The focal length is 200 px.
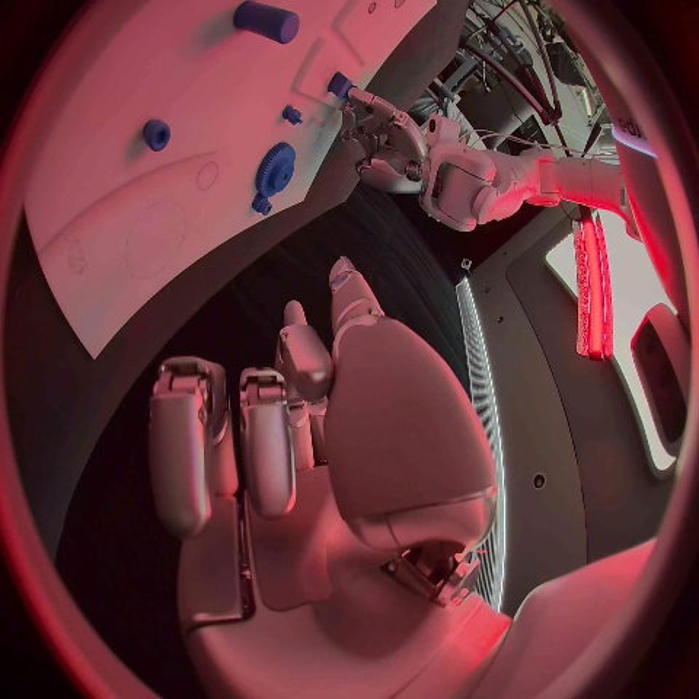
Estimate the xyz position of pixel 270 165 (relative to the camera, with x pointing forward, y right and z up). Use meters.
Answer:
(0.174, -0.082, 0.166)

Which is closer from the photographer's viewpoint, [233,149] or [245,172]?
[233,149]

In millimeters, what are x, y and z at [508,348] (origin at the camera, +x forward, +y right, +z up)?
(1469, 1564, 6)

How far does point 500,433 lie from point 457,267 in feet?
6.13

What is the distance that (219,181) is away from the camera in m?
0.14

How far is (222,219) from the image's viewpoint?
0.593ft

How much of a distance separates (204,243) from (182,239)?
4.0 cm

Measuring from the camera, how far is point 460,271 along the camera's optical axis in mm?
2358

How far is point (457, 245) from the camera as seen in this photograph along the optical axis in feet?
7.45

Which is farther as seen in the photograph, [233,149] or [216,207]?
[216,207]

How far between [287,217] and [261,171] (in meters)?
0.21

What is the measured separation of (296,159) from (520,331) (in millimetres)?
2135

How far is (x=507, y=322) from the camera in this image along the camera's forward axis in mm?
1597

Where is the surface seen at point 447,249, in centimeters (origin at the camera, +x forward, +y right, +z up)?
(229.7, 140.3, 107.7)

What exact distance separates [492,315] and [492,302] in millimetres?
176

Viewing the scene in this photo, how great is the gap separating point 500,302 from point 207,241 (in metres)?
2.54

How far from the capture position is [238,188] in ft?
0.56

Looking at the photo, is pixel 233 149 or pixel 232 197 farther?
pixel 232 197

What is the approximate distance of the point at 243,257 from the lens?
0.32 m

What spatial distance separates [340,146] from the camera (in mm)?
315

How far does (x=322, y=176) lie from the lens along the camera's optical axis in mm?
371
